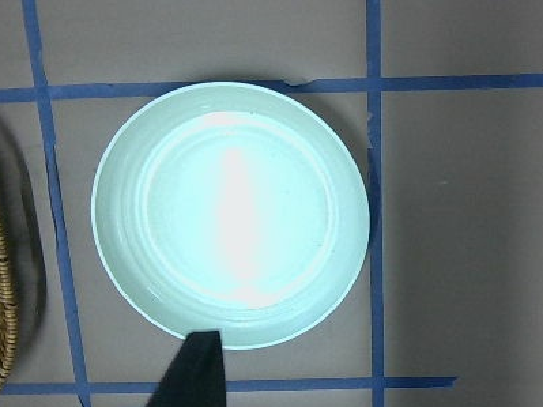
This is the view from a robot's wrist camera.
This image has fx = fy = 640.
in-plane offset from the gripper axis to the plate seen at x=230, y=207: 12 centimeters left, then 4 centimeters down.
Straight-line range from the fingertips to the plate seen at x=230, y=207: 33 centimeters.
